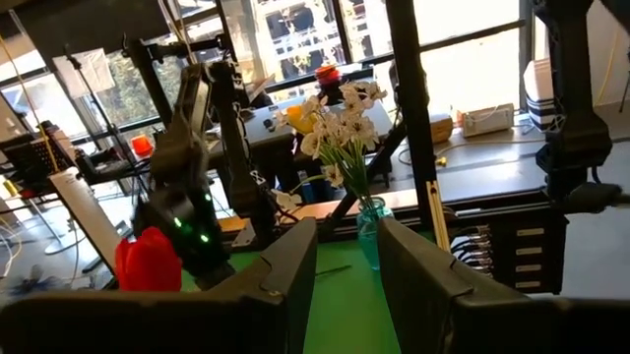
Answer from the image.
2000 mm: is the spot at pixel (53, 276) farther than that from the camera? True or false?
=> true
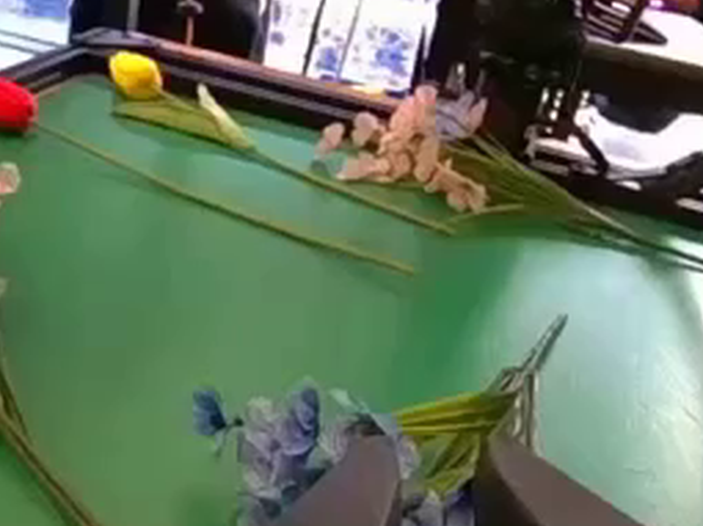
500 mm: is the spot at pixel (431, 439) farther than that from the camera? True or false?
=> false
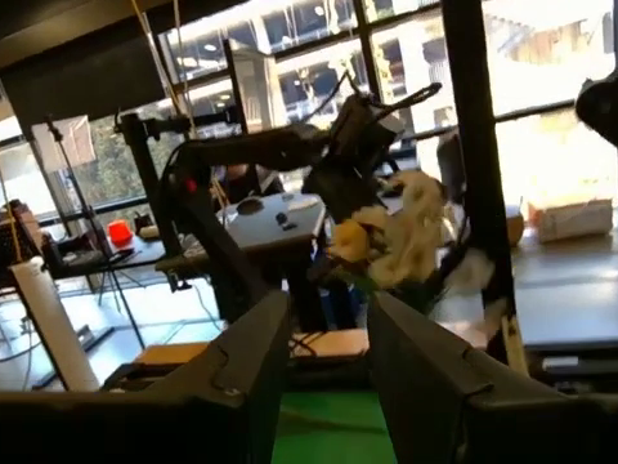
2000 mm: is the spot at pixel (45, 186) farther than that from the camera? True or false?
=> true
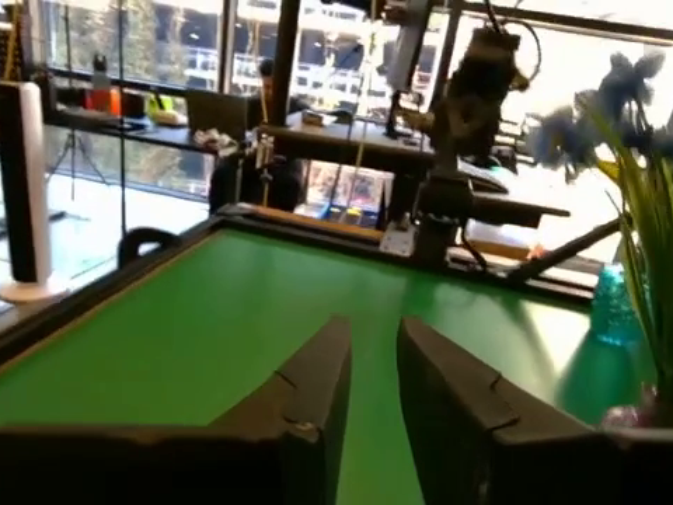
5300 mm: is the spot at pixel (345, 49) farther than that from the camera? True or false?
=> false
